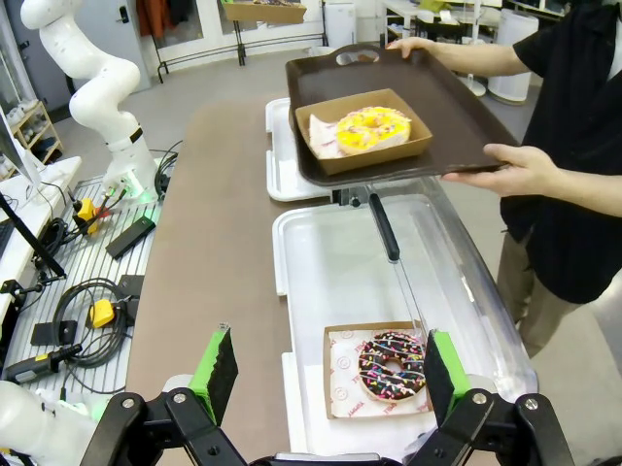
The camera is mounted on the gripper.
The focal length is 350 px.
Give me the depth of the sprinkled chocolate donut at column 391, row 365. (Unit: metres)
The depth is 0.420 metres.
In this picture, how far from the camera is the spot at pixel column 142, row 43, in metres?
It's roughly 3.328 metres from the lens.
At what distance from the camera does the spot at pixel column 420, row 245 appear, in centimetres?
Somewhere near 59.4 centimetres.
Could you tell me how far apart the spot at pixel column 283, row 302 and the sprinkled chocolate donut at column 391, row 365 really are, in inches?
Close to 8.0 inches.
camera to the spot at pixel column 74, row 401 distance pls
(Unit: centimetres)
55.4 centimetres or so.
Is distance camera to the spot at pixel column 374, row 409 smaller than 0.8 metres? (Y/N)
Y
